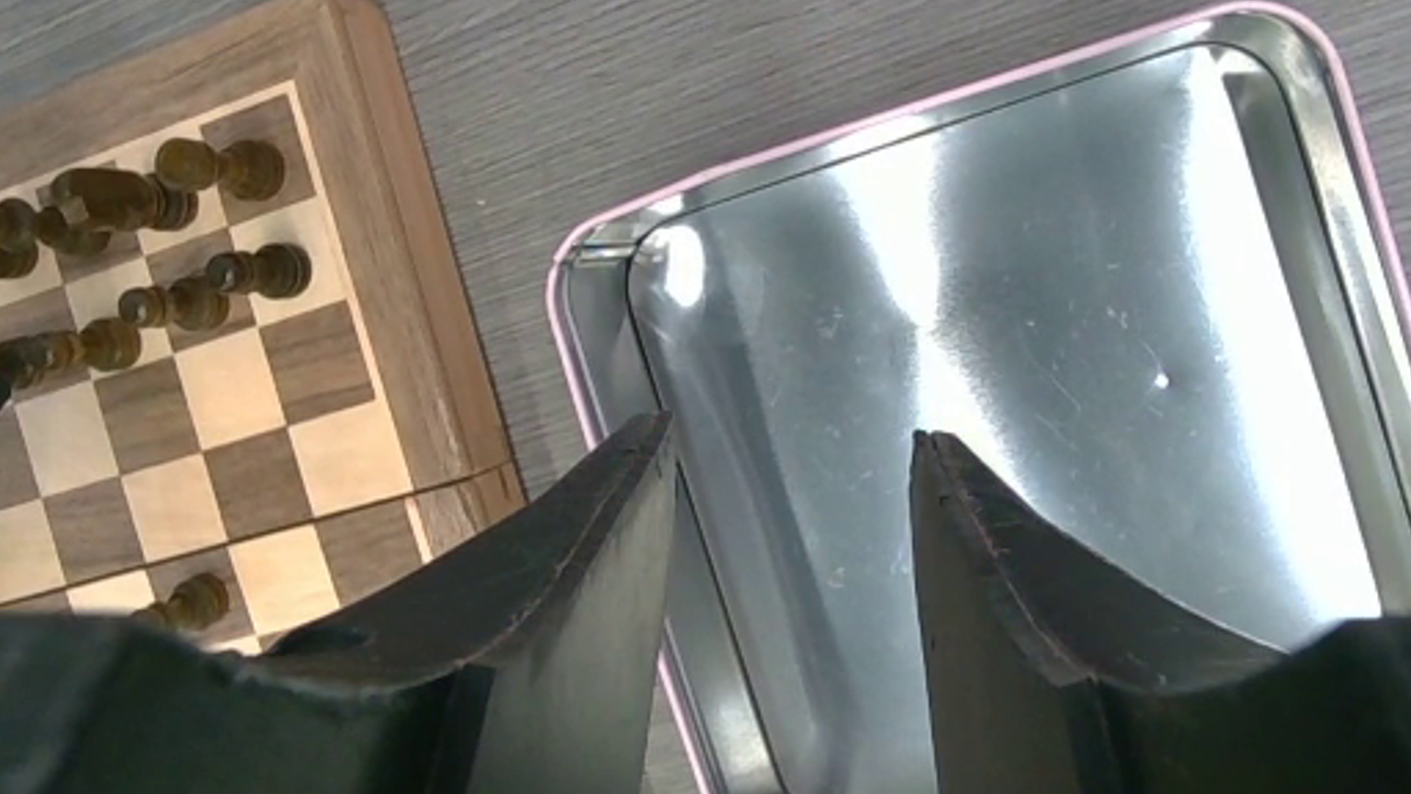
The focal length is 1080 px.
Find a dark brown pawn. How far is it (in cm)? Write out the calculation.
Location: (243, 169)
Opposite edges: (155, 167), (284, 172)
Apparent span = √((284 − 155)² + (172 − 167)²) = 129 px
Physical span ≈ 3.4 cm
Depth = focal length × physical span / apparent span = 1080 × 3.4 / 129 = 28.5 cm
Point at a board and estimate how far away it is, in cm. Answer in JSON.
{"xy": [304, 448], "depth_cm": 30.6}
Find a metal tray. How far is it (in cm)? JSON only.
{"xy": [1109, 266], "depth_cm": 27.9}
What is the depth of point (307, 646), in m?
0.07
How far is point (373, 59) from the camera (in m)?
0.30
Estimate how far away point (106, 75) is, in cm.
31.2
